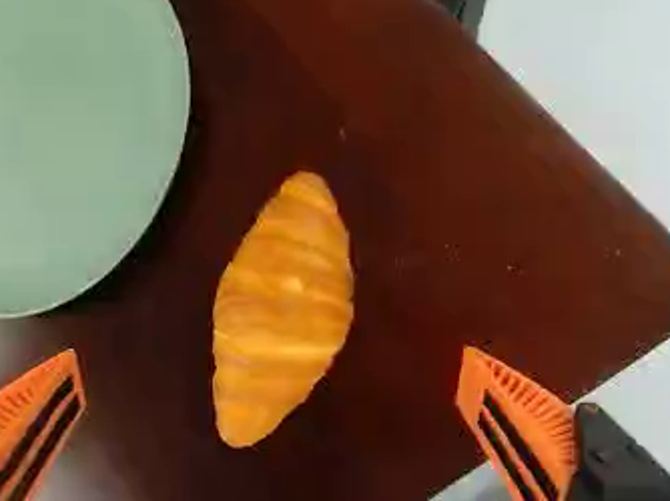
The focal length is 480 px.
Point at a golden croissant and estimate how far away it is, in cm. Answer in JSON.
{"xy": [283, 309], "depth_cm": 22.2}
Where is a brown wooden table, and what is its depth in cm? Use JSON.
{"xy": [490, 215], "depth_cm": 24.2}
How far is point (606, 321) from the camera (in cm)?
22.4
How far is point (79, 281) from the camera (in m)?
0.286
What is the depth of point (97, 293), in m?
0.299
